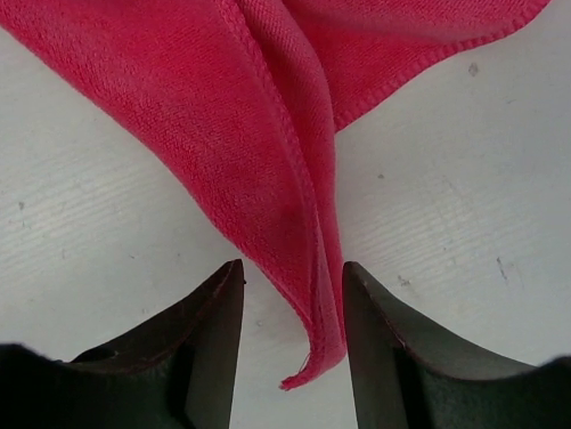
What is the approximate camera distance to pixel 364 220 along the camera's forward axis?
18.8cm

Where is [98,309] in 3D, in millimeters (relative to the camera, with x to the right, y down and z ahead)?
(-82, 42, 197)

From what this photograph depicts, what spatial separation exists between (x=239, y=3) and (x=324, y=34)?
0.128 feet

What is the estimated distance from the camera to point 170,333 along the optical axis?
0.09 meters

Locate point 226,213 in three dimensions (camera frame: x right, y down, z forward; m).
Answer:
(-0.022, 0.000, 0.166)

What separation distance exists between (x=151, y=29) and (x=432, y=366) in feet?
0.47

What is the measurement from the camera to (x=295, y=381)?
198 mm

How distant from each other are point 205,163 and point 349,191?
6.0 centimetres

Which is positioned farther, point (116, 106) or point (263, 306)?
point (263, 306)

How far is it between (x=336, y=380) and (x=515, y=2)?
170 mm

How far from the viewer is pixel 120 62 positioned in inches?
6.38

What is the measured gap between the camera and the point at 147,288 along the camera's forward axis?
0.20m

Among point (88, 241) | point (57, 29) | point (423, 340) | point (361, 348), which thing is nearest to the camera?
point (423, 340)

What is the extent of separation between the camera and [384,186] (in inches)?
7.28

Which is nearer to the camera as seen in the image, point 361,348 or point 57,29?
point 361,348

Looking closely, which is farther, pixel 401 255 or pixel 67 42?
pixel 401 255

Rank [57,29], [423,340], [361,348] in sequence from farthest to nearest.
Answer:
[57,29], [361,348], [423,340]

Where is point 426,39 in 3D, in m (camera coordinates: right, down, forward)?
(0.052, -0.064, 0.163)

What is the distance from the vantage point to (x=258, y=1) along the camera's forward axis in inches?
5.41

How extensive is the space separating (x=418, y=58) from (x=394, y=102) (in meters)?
0.02

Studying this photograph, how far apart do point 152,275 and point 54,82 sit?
0.282ft

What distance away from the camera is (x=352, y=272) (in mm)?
135

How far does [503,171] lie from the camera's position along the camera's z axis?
0.602ft
